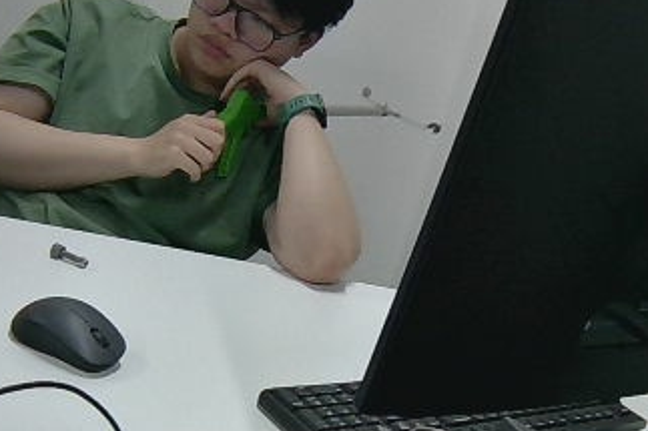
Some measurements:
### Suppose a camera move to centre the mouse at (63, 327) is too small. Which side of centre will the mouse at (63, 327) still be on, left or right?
left

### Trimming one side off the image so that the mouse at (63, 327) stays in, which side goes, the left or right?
right

